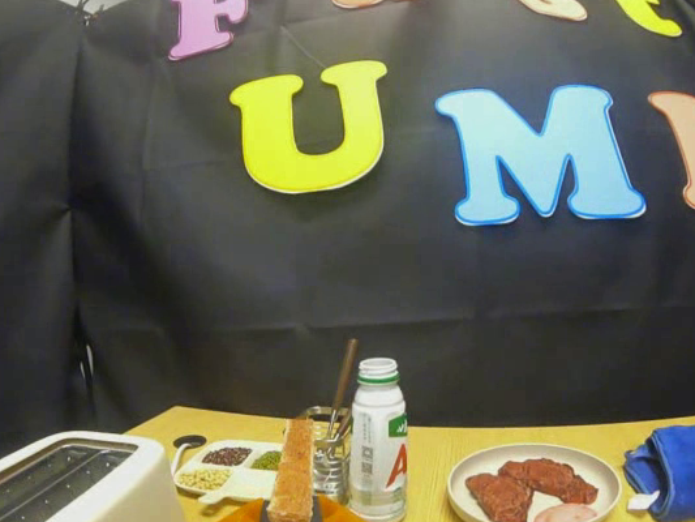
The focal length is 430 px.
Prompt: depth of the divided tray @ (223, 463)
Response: Close to 19.2 in.

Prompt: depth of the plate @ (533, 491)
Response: Close to 15.2 in.

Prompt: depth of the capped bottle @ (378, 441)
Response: Close to 14.4 in.

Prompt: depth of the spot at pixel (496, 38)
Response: Close to 29.3 in.

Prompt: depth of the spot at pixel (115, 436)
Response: Close to 10.3 in.

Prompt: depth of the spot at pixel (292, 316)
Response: Close to 30.7 in.

